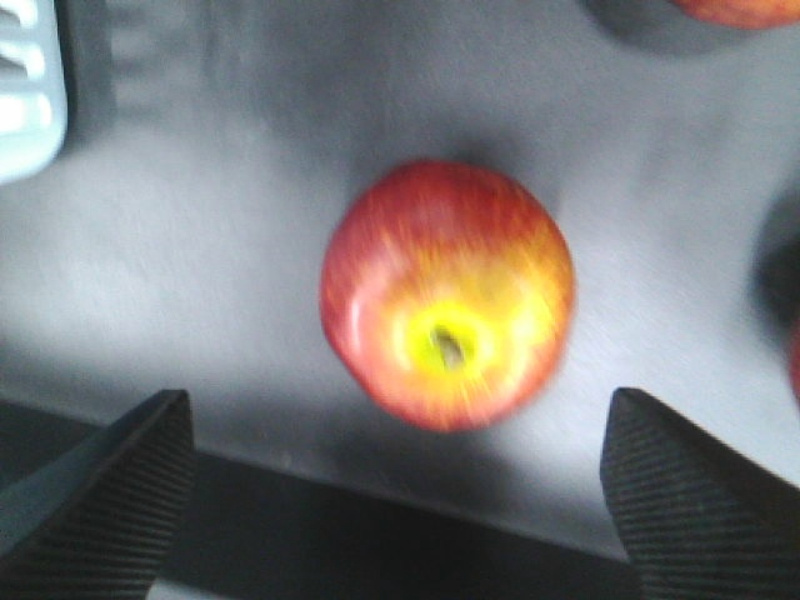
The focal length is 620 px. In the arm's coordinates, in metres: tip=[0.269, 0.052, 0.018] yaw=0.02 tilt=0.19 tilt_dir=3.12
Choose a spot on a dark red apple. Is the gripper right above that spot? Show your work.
Dark red apple: pixel (449, 294)
Going straight down, the gripper lands at: (433, 359)
Gap right in the picture ≈ 0.003 m
Gap up in the picture ≈ 0.016 m
Picture right, in the arm's axes = (cos(yaw), sin(yaw)) = (cos(0.02), sin(0.02)) = (1.000, 0.020)
Picture up, in the arm's axes = (-sin(yaw), cos(yaw)) = (-0.020, 1.000)
Move = gap right × picture right + gap up × picture up = 0.003 × (1.000, 0.020) + 0.016 × (-0.020, 1.000) = (0.003, 0.016) m
Goal = tip + move = (0.269, 0.052) + (0.003, 0.016) = (0.272, 0.068) m
Distance to move = √(0.003² + 0.016²) = 0.016 m
Lined up (within 0.02 m)? 0.016 < 0.02, so yes
